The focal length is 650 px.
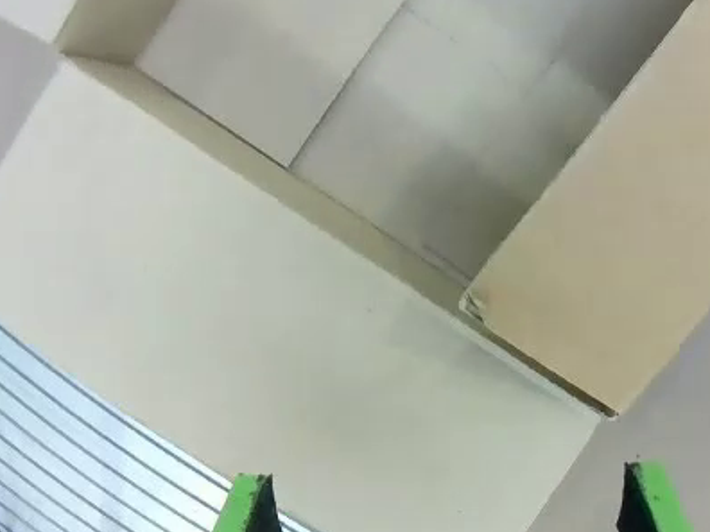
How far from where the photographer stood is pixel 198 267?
0.321 m

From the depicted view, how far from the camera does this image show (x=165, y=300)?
0.320m

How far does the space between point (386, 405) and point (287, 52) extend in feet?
0.741

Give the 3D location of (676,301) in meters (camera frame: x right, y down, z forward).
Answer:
(0.166, 0.017, 0.305)

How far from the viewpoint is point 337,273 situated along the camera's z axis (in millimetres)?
325

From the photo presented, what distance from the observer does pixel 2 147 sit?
1.398ft

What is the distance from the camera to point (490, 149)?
0.405 metres

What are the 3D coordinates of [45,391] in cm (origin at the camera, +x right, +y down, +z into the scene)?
(-32.8, 12.6, 61.8)

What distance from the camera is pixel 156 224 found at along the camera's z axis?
31.9cm

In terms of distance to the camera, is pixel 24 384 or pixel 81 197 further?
pixel 24 384

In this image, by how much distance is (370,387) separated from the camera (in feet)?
1.082

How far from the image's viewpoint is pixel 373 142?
0.407 m

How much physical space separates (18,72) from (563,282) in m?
0.395

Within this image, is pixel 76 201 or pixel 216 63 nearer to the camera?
pixel 76 201

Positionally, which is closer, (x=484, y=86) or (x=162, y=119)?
(x=162, y=119)

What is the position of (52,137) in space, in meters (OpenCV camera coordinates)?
(-0.160, -0.069, 0.313)

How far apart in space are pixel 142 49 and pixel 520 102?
0.826 ft

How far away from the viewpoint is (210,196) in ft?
1.048

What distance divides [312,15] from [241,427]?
0.828 feet

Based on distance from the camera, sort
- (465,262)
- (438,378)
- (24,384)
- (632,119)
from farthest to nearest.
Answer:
1. (24,384)
2. (465,262)
3. (438,378)
4. (632,119)

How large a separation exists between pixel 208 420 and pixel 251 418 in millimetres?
23

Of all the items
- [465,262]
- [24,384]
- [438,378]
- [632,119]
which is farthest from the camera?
[24,384]

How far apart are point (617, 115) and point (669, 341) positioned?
130 millimetres
